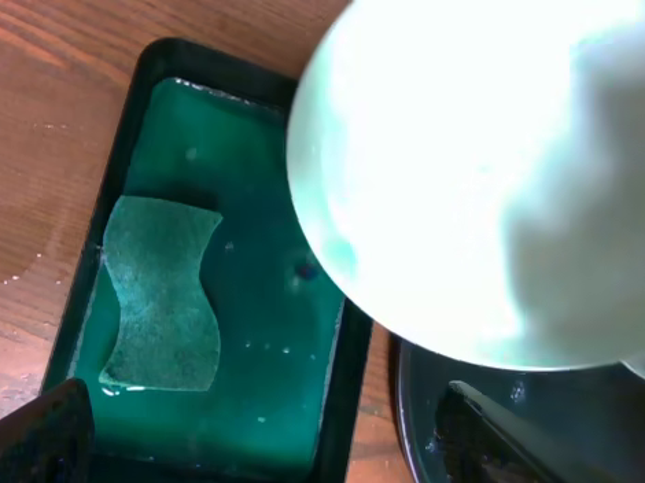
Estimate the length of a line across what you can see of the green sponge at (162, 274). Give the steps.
Actual size ~ 12.1 cm
Opposite edges: (159, 389), (164, 200)
Apparent size = sqrt((164 - 159)**2 + (389 - 200)**2) = 189 px
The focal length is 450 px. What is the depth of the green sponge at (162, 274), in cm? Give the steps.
Depth = focal length * actual size / apparent size = 450 * 12.1 / 189 = 28.8 cm
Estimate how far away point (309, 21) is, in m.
0.351
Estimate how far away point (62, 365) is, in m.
0.274
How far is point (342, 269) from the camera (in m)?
0.223
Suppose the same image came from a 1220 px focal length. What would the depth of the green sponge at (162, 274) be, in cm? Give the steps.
Depth = focal length * actual size / apparent size = 1220 * 12.1 / 189 = 78.1 cm
